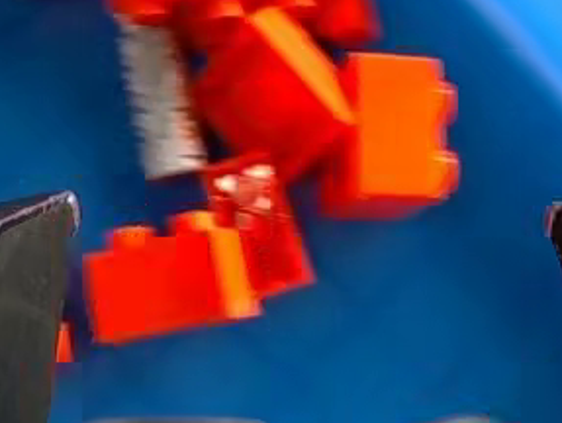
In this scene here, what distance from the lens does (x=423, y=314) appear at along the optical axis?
18.6cm

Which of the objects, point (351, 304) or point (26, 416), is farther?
point (351, 304)

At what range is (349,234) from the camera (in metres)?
0.187

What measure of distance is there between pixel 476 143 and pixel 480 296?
38mm

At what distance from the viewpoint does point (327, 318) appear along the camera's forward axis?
0.181 metres

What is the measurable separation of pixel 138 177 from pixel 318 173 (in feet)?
0.140

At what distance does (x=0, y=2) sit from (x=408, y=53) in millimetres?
99

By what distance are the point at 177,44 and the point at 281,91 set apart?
0.029 m

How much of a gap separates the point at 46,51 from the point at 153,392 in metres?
0.083

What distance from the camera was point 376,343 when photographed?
183 millimetres

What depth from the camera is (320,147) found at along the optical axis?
6.58 inches

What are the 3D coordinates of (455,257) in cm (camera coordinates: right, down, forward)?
(4.2, 1.1, 19.0)

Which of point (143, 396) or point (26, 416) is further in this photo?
point (143, 396)

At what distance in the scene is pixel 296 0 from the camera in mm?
168

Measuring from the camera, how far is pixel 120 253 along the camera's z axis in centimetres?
15.8

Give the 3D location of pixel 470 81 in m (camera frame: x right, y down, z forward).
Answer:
(0.047, -0.033, 0.194)

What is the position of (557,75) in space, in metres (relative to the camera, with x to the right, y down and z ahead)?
(0.068, -0.033, 0.191)

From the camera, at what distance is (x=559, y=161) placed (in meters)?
0.194

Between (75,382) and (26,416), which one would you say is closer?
(26,416)

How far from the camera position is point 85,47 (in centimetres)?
18.2

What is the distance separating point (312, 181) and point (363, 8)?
0.138ft
